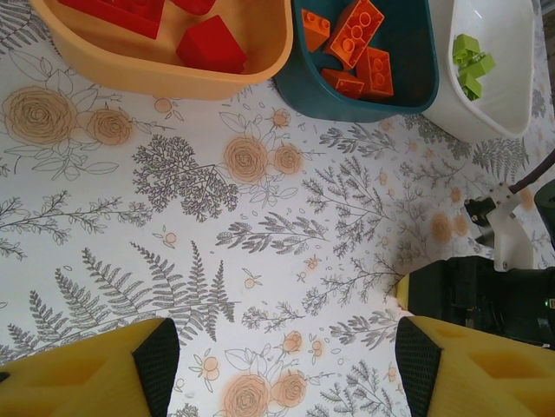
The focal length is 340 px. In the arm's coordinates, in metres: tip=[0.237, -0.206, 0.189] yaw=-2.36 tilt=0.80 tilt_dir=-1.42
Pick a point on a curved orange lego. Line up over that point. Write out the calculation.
Curved orange lego: pixel (361, 19)
Where the gripper would land: (159, 293)
Gap right in the image ≈ 0.179 m
Gap up in the image ≈ 0.264 m
Image right, in the arm's axes = (cos(yaw), sin(yaw)) = (cos(-2.36), sin(-2.36)) = (-0.710, -0.704)
Image up, in the arm's axes = (-sin(yaw), cos(yaw)) = (0.704, -0.710)
Move = gap right × image right + gap up × image up = 0.179 × (-0.710, -0.704) + 0.264 × (0.704, -0.710) = (0.059, -0.313) m
Target = tip + move = (0.237, -0.206) + (0.059, -0.313) = (0.296, -0.519) m
Length of the move = √(0.059² + (-0.313)²) = 0.319 m
Lined up before moving (within 0.02 m)? 0.319 ≥ 0.02, so no
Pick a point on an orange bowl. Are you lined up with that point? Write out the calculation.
Orange bowl: pixel (114, 56)
Where the gripper would land: (159, 293)
Gap right in the image ≈ -0.043 m
Gap up in the image ≈ 0.131 m
Image right, in the arm's axes = (cos(yaw), sin(yaw)) = (cos(-2.36), sin(-2.36)) = (-0.710, -0.704)
Image up, in the arm's axes = (-sin(yaw), cos(yaw)) = (0.704, -0.710)
Move = gap right × image right + gap up × image up = -0.043 × (-0.710, -0.704) + 0.131 × (0.704, -0.710) = (0.123, -0.063) m
Target = tip + move = (0.237, -0.206) + (0.123, -0.063) = (0.360, -0.269) m
Length of the move = √(0.123² + (-0.063)²) = 0.138 m
Lined up (within 0.02 m)? 0.138 ≥ 0.02, so no
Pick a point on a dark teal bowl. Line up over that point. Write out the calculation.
Dark teal bowl: pixel (405, 35)
Where the gripper would land: (159, 293)
Gap right in the image ≈ 0.232 m
Gap up in the image ≈ 0.259 m
Image right, in the arm's axes = (cos(yaw), sin(yaw)) = (cos(-2.36), sin(-2.36)) = (-0.710, -0.704)
Image up, in the arm's axes = (-sin(yaw), cos(yaw)) = (0.704, -0.710)
Move = gap right × image right + gap up × image up = 0.232 × (-0.710, -0.704) + 0.259 × (0.704, -0.710) = (0.018, -0.347) m
Target = tip + move = (0.237, -0.206) + (0.018, -0.347) = (0.255, -0.553) m
Length of the move = √(0.018² + (-0.347)²) = 0.347 m
Lined up before moving (within 0.02 m)? 0.347 ≥ 0.02, so no
